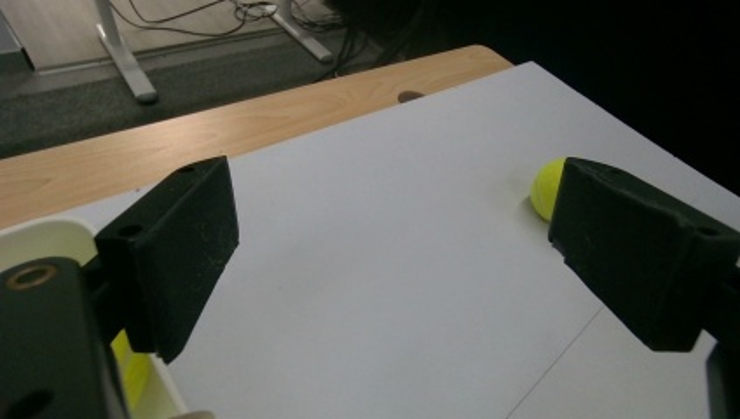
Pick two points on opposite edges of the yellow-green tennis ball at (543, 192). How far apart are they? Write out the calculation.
Actual span ≈ 5.2 cm
Edge pixels: (538, 213), (551, 160)
Span in pixels = √((551 − 538)² + (213 − 160)²) = 55 px
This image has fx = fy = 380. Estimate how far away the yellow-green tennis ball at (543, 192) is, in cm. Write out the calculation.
Depth = focal length × actual span / span in pixels = 380 × 5.2 / 55 = 35.9 cm
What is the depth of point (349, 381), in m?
0.24
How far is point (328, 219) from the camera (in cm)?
32.7
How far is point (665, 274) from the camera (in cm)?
6.7
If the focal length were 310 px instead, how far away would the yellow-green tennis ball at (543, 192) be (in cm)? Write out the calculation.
Depth = focal length × actual span / span in pixels = 310 × 5.2 / 55 = 29.3 cm
